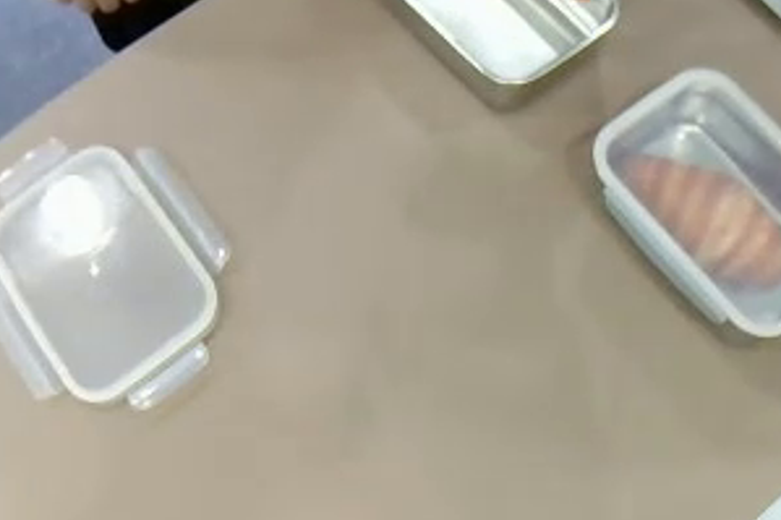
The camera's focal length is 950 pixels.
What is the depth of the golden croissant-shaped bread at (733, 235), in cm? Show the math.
Real size ≈ 12.9 cm
Edge pixels: (656, 158), (778, 280)
Size in the image = √((778 − 656)² + (280 − 158)²) = 173 px
Depth = focal length × real size ÷ size in the image = 950 × 12.9 ÷ 173 = 70.8 cm
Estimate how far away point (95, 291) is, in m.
0.650
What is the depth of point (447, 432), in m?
0.641
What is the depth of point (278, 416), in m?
0.636
